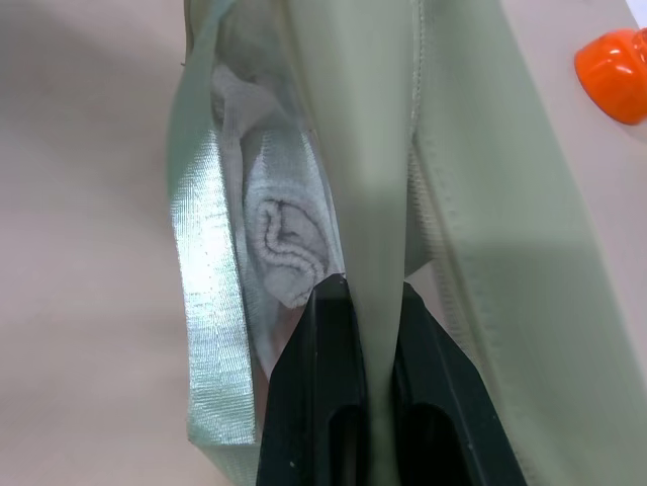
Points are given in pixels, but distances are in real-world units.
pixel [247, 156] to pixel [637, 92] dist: 20.2 inches
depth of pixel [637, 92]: 17.2 inches
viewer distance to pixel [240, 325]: 3.9 inches
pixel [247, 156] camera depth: 4.5 inches
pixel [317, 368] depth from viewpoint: 2.4 inches
